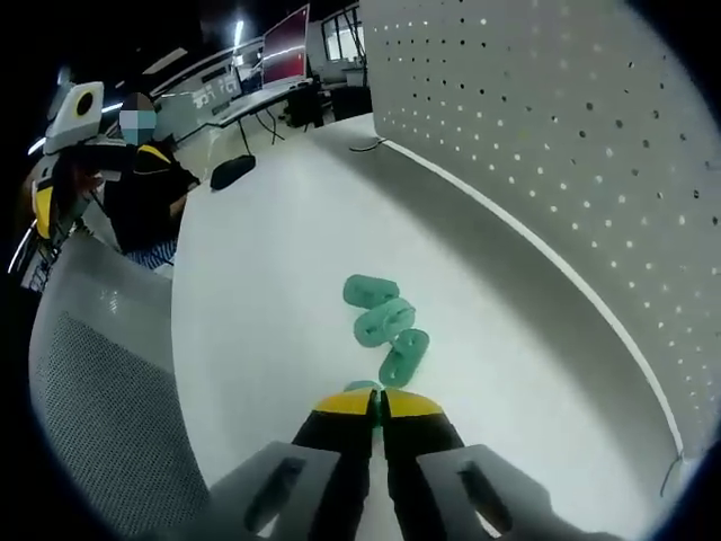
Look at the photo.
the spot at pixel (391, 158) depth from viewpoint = 32.8 cm
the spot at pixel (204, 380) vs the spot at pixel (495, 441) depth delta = 4.0 cm
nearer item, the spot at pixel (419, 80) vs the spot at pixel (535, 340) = the spot at pixel (535, 340)
